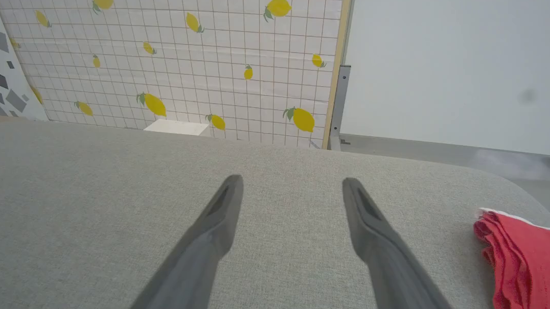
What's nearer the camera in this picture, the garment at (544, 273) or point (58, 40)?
garment at (544, 273)

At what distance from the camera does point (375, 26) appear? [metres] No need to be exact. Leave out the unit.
0.90

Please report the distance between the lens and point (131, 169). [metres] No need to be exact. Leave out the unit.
0.37

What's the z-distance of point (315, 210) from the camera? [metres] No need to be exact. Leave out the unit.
0.30

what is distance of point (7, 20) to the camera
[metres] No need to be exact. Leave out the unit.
0.95

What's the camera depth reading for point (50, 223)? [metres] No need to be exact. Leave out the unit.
0.27

